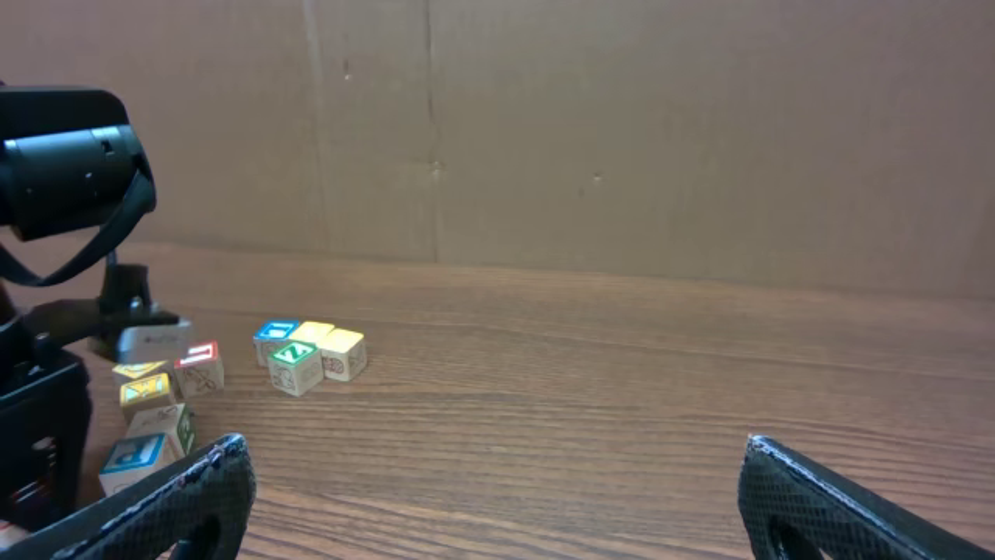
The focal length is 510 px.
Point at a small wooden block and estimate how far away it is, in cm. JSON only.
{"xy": [296, 375], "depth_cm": 39.8}
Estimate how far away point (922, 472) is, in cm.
33.5
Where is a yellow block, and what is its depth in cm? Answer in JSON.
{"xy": [313, 332], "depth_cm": 43.5}
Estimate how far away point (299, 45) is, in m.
0.570
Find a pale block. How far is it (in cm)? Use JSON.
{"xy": [140, 456], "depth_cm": 30.3}
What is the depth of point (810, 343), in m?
0.477
